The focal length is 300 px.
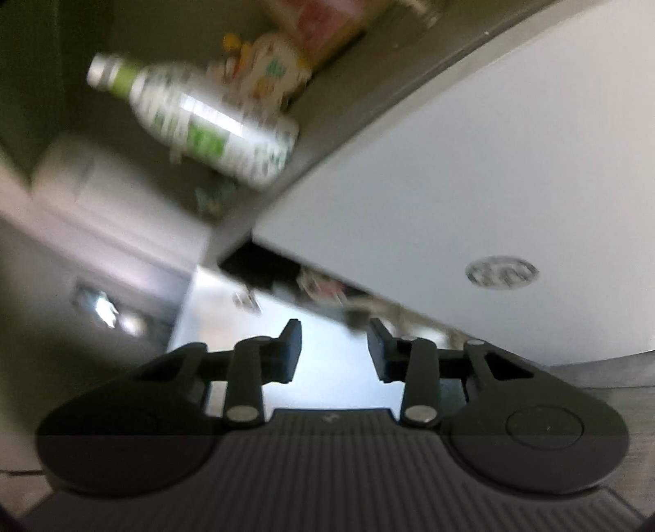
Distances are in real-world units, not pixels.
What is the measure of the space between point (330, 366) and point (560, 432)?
0.64 metres

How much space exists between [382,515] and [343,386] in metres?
0.68

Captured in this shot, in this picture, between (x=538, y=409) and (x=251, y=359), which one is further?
(x=251, y=359)

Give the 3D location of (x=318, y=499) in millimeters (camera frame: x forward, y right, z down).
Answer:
(37, -2, 36)

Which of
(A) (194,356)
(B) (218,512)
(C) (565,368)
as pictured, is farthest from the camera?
(C) (565,368)

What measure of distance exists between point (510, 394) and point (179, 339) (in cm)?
55.1

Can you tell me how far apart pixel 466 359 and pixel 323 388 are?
2.012 feet

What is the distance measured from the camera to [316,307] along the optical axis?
64.4cm

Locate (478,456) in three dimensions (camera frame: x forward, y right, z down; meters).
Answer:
(0.042, 0.026, 0.034)

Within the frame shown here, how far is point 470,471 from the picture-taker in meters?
0.04

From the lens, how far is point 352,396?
0.68 m

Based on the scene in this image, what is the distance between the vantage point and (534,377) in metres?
0.06

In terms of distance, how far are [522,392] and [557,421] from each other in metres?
0.01

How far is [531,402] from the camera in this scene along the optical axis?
0.171 ft

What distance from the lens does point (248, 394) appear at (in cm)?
6.6

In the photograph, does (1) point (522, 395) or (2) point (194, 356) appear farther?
(2) point (194, 356)

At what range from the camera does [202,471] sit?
40mm

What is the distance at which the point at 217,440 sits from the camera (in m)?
0.05

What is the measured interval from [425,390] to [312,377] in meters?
0.60

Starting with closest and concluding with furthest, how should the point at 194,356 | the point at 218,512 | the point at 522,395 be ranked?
the point at 218,512
the point at 522,395
the point at 194,356

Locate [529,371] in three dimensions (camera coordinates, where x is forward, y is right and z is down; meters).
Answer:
(0.066, 0.052, 0.028)

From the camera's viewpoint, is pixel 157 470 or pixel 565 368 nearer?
pixel 157 470

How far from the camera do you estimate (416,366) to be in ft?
0.27
